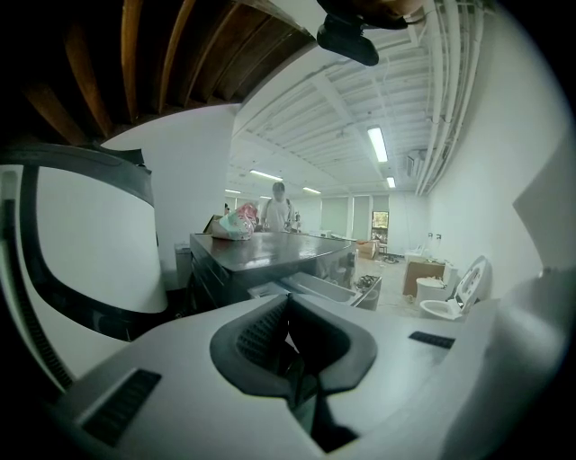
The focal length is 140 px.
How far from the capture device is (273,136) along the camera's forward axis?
95.04 inches

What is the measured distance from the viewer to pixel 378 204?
4.195m

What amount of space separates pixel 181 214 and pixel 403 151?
3.854 m

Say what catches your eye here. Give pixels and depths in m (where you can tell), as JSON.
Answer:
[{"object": "crumpled bag", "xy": [232, 224], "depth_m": 0.510}, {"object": "person", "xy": [276, 209]}]

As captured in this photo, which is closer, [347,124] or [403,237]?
[347,124]

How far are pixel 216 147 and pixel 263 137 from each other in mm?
1399

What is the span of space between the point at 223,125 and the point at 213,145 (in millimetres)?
326

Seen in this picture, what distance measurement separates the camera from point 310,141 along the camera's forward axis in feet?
8.153

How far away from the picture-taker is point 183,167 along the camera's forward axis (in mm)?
1243

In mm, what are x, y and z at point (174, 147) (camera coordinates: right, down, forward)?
(-1236, -876, 1106)

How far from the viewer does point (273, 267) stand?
0.815 ft

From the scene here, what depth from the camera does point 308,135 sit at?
228.6 cm

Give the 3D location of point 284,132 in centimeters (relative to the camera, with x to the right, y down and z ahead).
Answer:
(-4.3, -181.3, 228.2)

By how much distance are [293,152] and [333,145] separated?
94.6 centimetres

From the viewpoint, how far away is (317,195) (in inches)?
198.28

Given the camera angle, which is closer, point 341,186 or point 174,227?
point 174,227

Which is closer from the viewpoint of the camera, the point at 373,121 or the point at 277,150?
the point at 373,121

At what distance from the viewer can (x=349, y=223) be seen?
448.4 centimetres
